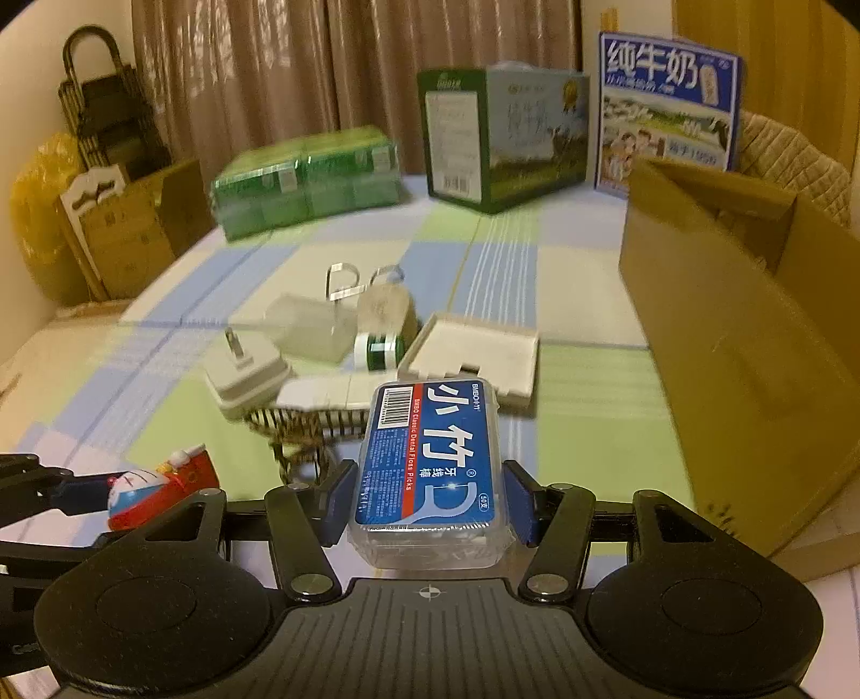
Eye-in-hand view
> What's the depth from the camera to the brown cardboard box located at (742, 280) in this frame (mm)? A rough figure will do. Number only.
143
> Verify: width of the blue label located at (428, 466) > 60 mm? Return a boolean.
false
